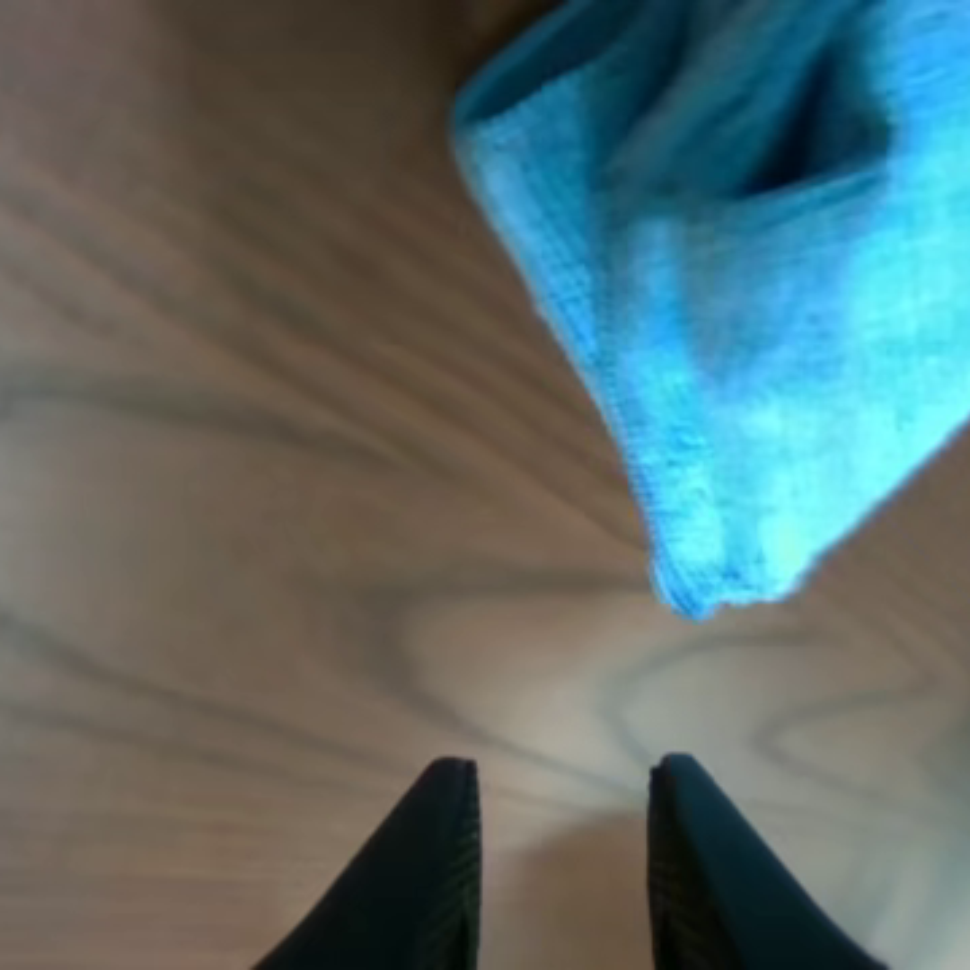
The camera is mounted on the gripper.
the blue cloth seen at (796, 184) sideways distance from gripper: right by 3.7 cm
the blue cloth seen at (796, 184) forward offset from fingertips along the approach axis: 6.4 cm
